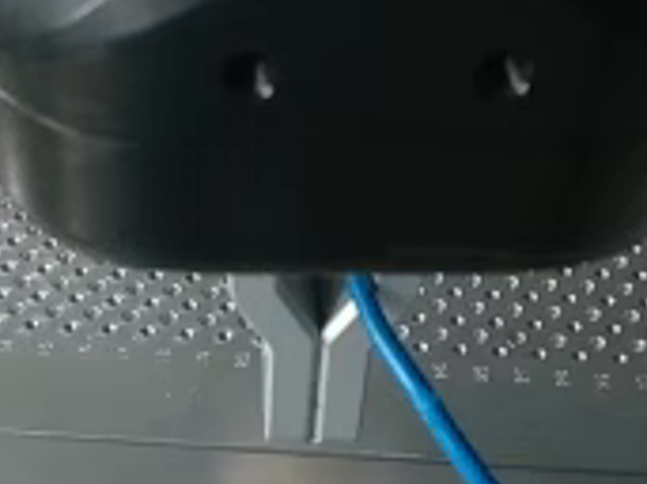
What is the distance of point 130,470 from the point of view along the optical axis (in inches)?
20.38

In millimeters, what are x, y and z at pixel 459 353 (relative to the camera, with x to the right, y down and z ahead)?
(69, 57, 588)

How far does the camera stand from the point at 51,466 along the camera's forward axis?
516 millimetres

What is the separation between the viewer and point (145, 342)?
576 mm

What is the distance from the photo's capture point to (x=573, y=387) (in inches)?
22.71

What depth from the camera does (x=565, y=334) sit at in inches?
23.70

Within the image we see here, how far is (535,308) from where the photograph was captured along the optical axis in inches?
24.16

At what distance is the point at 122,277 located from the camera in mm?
608

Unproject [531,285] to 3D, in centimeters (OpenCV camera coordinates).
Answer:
(11.1, 2.4, 62.6)

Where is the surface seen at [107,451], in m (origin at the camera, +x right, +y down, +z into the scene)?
(-0.100, 0.098, 0.525)

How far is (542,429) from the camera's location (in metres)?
0.557

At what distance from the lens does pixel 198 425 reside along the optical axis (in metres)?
0.540
